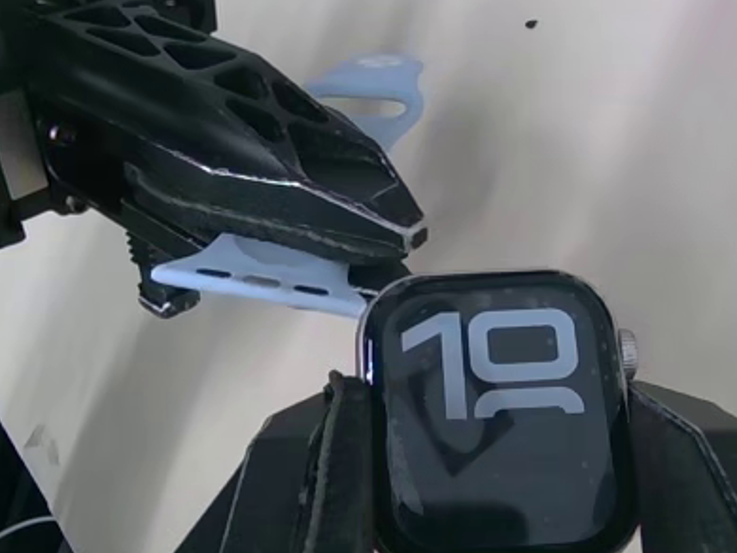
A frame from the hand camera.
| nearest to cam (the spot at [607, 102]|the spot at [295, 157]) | spot at [295, 157] |
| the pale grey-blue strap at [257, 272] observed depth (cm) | 11.6 |
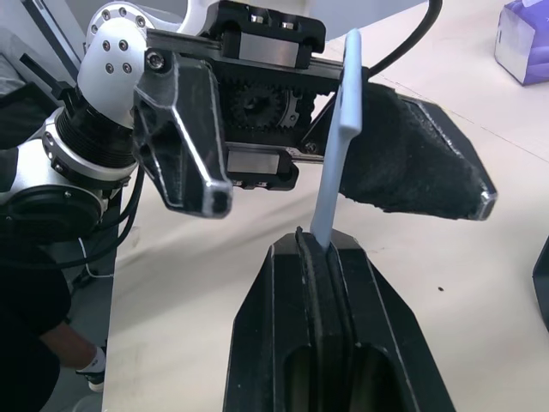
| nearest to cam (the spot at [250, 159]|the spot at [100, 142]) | spot at [250, 159] |
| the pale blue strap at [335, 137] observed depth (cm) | 7.1 |
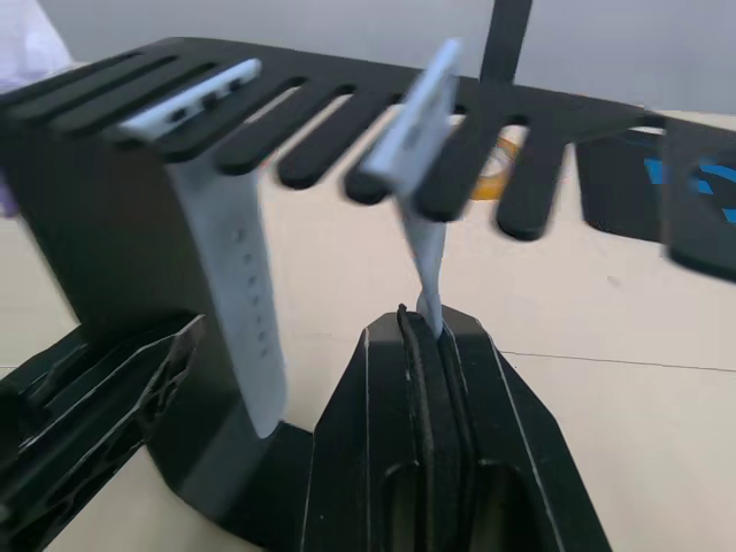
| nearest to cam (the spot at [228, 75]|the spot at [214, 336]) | spot at [228, 75] |
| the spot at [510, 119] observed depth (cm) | 7.2 |
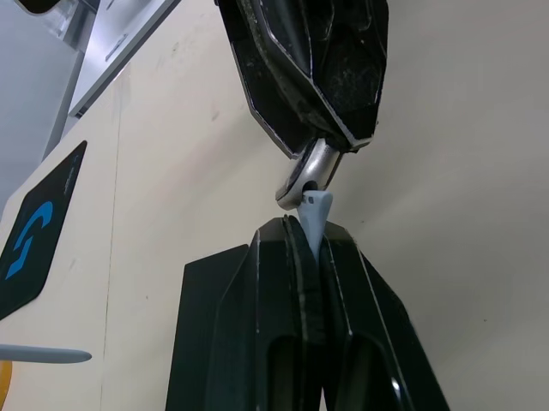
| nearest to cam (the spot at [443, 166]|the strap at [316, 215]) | strap at [316, 215] |
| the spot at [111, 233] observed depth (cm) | 34.1 |
